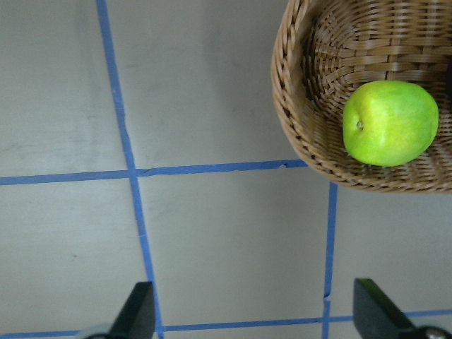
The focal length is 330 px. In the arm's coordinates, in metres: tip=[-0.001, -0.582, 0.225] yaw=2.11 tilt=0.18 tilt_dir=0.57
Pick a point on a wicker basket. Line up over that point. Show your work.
Wicker basket: pixel (336, 45)
Going straight down, the gripper lands at: (237, 165)
Gap right in the image ≈ 0.102 m
Gap up in the image ≈ 0.125 m
Image right, in the arm's axes = (cos(yaw), sin(yaw)) = (cos(2.11), sin(2.11)) = (-0.513, 0.858)
Image up, in the arm's axes = (-sin(yaw), cos(yaw)) = (-0.858, -0.513)
Move = gap right × image right + gap up × image up = 0.102 × (-0.513, 0.858) + 0.125 × (-0.858, -0.513) = (-0.160, 0.023) m
New position = tip + move = (-0.001, -0.582) + (-0.160, 0.023) = (-0.161, -0.559) m
Distance to move = √((-0.160)² + 0.023²) = 0.162 m
Lined up before moving (within 0.02 m)? 0.162 ≥ 0.02, so no
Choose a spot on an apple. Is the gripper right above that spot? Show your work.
Apple: pixel (390, 121)
Going straight down, the gripper lands at: (237, 165)
Gap right in the image ≈ 0.133 m
Gap up in the image ≈ 0.057 m
Image right, in the arm's axes = (cos(yaw), sin(yaw)) = (cos(2.11), sin(2.11)) = (-0.513, 0.858)
Image up, in the arm's axes = (-sin(yaw), cos(yaw)) = (-0.858, -0.513)
Move = gap right × image right + gap up × image up = 0.133 × (-0.513, 0.858) + 0.057 × (-0.858, -0.513) = (-0.117, 0.085) m
New position = tip + move = (-0.001, -0.582) + (-0.117, 0.085) = (-0.118, -0.497) m
Distance to move = √((-0.117)² + 0.085²) = 0.145 m
Lined up (within 0.02 m)? 0.145 ≥ 0.02, so no
